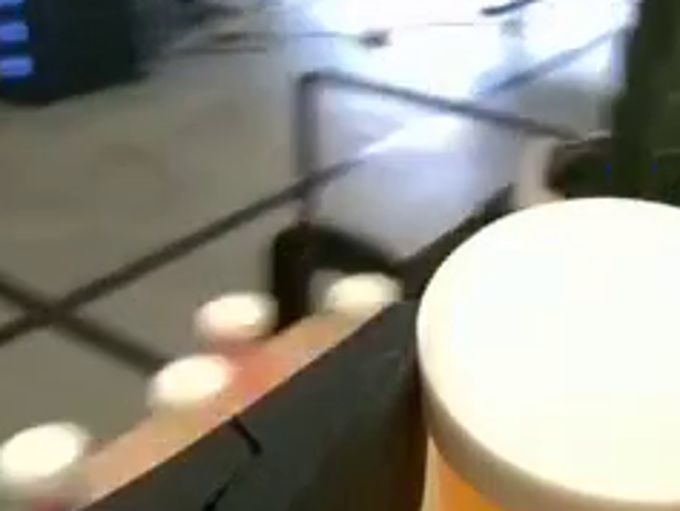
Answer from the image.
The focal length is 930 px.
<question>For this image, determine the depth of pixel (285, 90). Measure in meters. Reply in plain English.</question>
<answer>Looks like 3.62 meters.</answer>
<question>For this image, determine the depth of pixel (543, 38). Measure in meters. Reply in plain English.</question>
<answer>Looks like 4.19 meters.</answer>
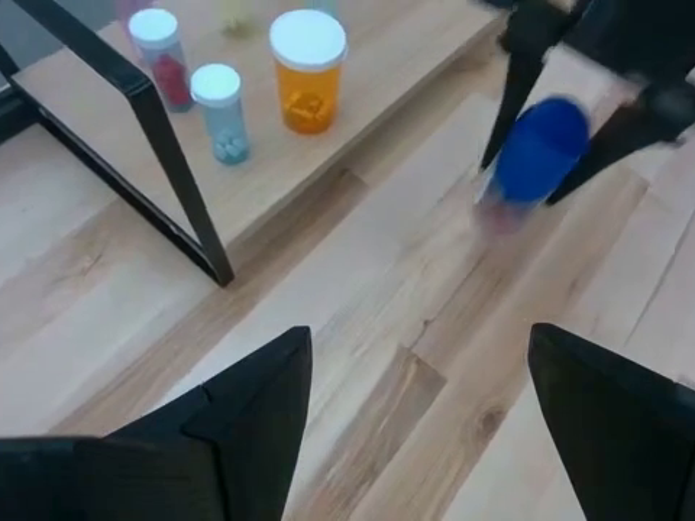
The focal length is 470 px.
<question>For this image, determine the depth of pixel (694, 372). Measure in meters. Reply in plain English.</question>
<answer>Looks like 0.33 meters.</answer>
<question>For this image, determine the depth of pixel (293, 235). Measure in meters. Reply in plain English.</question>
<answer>Looks like 0.35 meters.</answer>
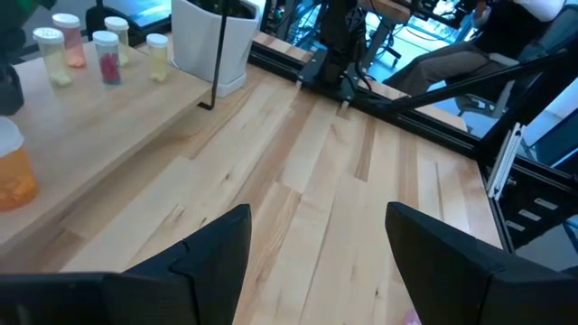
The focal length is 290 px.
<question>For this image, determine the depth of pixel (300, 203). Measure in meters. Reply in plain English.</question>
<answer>Looks like 0.40 meters.</answer>
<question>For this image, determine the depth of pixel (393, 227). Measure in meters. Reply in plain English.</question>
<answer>Looks like 0.10 meters.</answer>
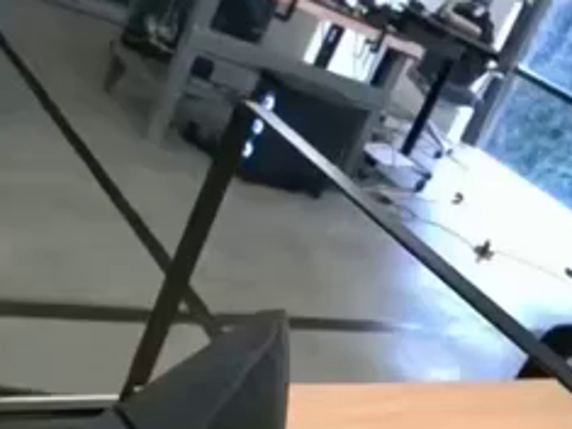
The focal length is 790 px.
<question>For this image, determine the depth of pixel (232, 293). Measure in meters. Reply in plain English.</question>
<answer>Looks like 2.55 meters.</answer>
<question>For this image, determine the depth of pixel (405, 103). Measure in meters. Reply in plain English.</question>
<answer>Looks like 4.23 meters.</answer>
